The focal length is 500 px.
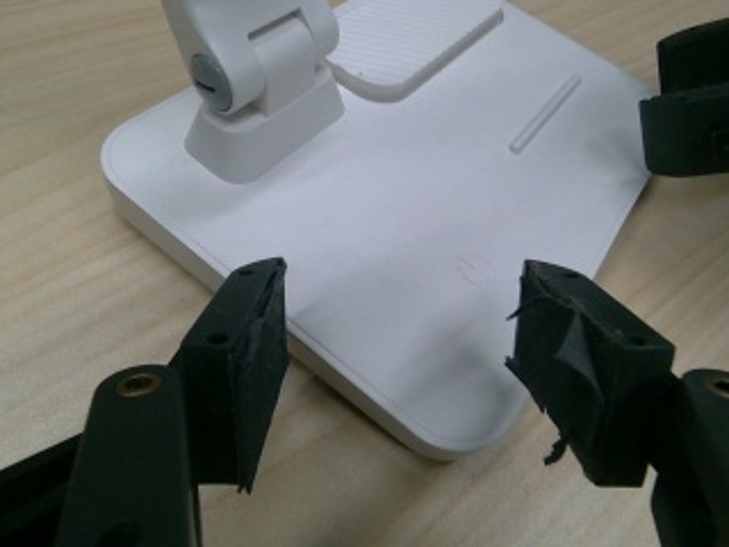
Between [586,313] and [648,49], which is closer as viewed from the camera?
[586,313]

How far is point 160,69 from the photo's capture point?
0.565ft

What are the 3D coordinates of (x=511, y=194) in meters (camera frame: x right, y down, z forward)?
(0.043, -0.023, 0.144)

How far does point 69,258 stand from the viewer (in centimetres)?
12.6

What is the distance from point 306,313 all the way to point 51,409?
59 mm

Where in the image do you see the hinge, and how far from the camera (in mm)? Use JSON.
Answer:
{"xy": [251, 69], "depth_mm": 115}

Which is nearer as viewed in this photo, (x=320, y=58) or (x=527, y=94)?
(x=320, y=58)

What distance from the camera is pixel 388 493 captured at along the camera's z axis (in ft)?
0.35

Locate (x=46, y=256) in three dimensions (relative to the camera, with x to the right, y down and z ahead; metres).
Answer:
(-0.081, -0.004, 0.125)

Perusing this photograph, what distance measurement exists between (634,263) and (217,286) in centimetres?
12.6

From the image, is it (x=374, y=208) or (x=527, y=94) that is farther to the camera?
(x=527, y=94)

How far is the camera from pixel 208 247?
11.7 centimetres

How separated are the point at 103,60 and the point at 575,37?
0.20 meters

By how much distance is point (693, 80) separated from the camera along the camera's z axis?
0.18 meters

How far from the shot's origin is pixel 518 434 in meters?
0.12

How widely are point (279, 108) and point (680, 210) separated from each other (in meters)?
0.14

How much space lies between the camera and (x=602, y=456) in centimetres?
7.2

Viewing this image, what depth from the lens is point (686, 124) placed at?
136mm
